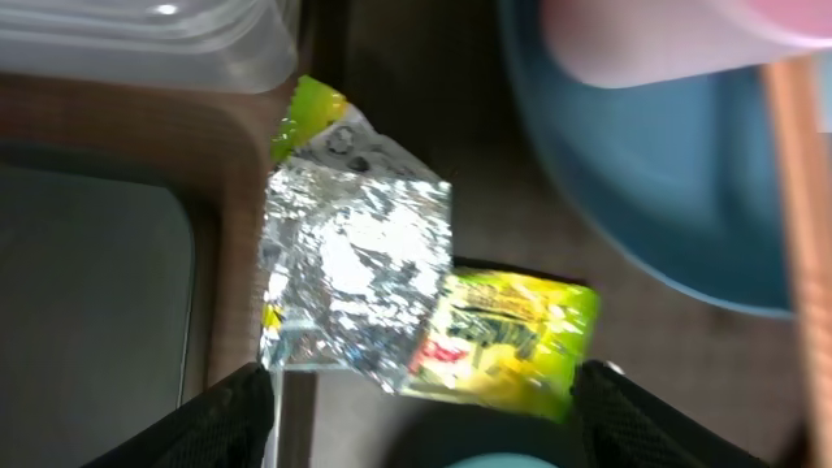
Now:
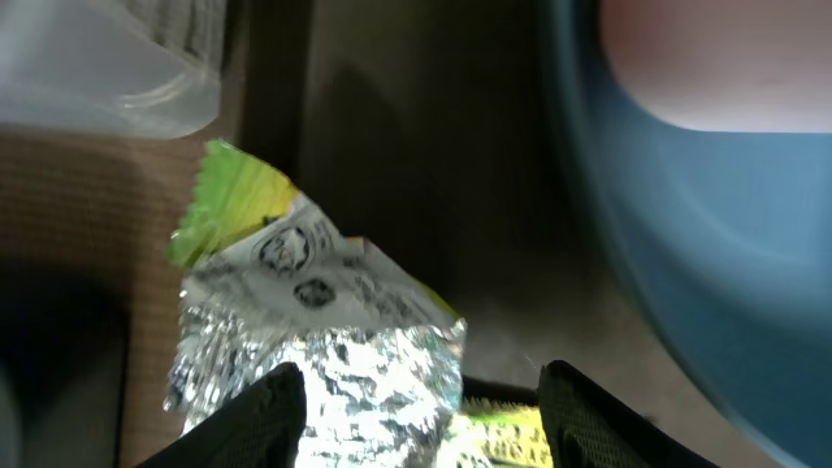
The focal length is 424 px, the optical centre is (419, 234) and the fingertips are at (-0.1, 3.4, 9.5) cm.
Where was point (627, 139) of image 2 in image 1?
[557, 94]
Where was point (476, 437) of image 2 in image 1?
[462, 292]
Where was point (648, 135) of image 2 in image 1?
[572, 95]
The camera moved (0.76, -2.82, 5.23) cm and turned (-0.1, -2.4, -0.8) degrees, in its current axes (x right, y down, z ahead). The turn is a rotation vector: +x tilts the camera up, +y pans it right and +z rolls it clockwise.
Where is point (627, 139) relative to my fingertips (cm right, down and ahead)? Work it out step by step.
In image 1: (557, 94)
Lens distortion: small
Without the rotation = (557, 94) rotated by (0.1, 2.4, 0.8) degrees = (579, 93)
Parallax in x = 579 - 627 = -48 px
Pixels from centre = 579 - 419 = 160 px
Depth = (focal length × move right - pixels from centre × move ahead) / parallax = (424 × 0.76 - 160 × 5.23) / (-48) = (322.24 - 836.8) / (-48) = -514.56 / (-48) = 10.7 cm
Right of the camera = (x - centre x) × depth / focal length = (627 - 419) × 10.7 / 424 = 5.2 cm
Down from the camera = (y - centre y) × depth / focal length = (139 - 234) × 10.7 / 424 = -2.4 cm
Offset = (right, down, depth) - fingertips = (5.2, -2.4, 10.7) - (-0.1, 3.4, 9.5) = (5.3, -5.8, 1.2) cm
Is that point where the fingertips would close? no
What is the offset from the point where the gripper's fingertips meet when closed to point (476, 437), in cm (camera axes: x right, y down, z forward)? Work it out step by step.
In image 1: (462, 292)
Lens distortion: small
Without the rotation = (462, 292) rotated by (0.1, 2.4, 0.8) degrees = (479, 292)
Parallax in y = 292 - 437 = -145 px
Pixels from centre = 292 - 234 = 58 px
Depth = (focal length × move down - pixels from centre × move ahead) / parallax = (424 × (-2.82) - 58 × 5.23) / (-145) = (-1195.68 - 303.34) / (-145) = -1499.02 / (-145) = 10.3 cm
Right of the camera = (x - centre x) × depth / focal length = (476 - 419) × 10.3 / 424 = 1.4 cm
Down from the camera = (y - centre y) × depth / focal length = (437 - 234) × 10.3 / 424 = 4.9 cm
Offset = (right, down, depth) - fingertips = (1.4, 4.9, 10.3) - (-0.1, 3.4, 9.5) = (1.5, 1.5, 0.8) cm
Is that point where the fingertips would close? maybe
